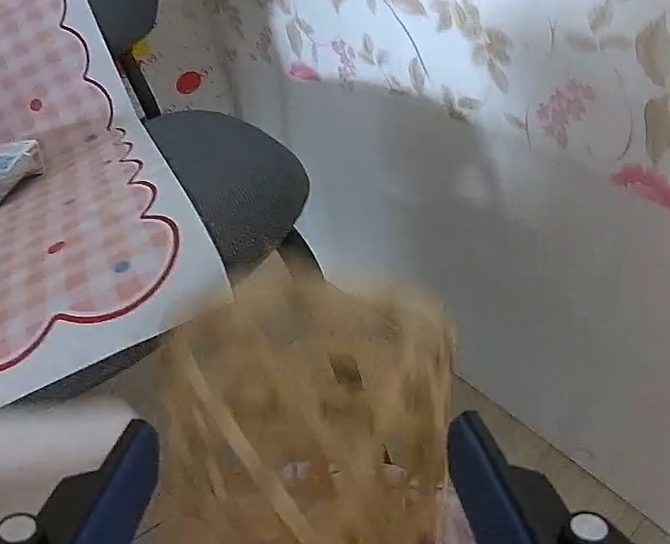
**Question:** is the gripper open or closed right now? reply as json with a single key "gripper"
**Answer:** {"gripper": "open"}

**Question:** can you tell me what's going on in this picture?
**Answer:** a blurry tan woven object sits between two dark gripper fingers, next to a table with a pink checked cover, a dark grey chair and a wall with a floral pattern.

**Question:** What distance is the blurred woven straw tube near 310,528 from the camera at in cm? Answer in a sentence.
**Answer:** I'd estimate 9.0 cm.

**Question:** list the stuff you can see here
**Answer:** woven object, gripper fingers, pink checked table cover, grey chair, floral wall, floor

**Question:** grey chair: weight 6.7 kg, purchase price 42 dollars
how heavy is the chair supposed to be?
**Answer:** 6.7 kg

